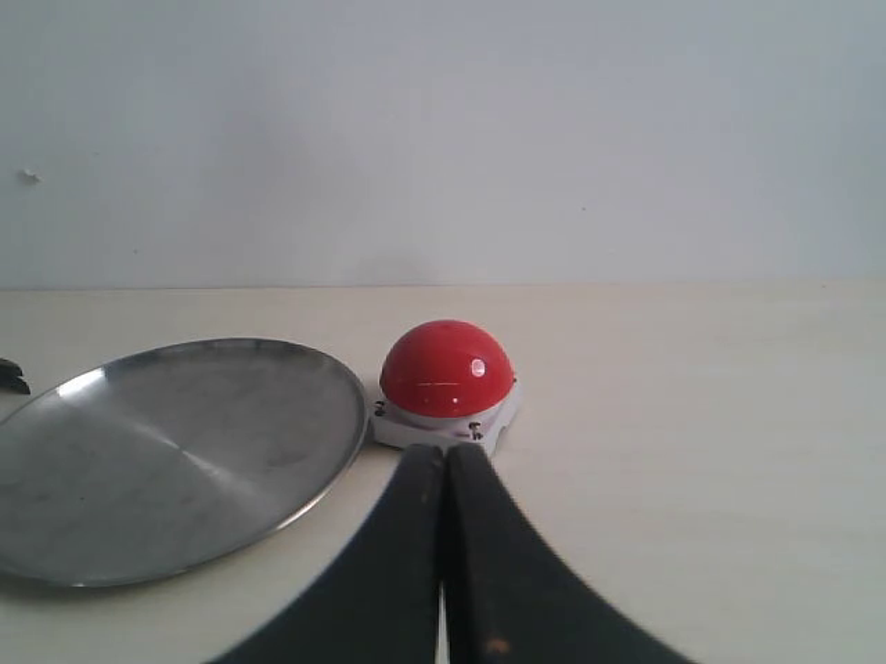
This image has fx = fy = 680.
**Question:** how far sideways is the red button near column 446, row 368 from the tool tip
Answer in inches.
**Answer:** Right: 0.3 inches.

**Question:** how far sideways is the plate near column 312, row 484 from the tool tip
Answer in inches.
**Answer:** Left: 3.1 inches.

**Question:** How deep is the red button near column 446, row 368 relative to the fingertips, in the gripper's pointing direction, in inches?
**Answer:** About 12.1 inches.

**Question:** From the fingertips, how far forward (along the gripper axis) is the plate near column 312, row 484, in inches?
**Answer:** About 10.5 inches.

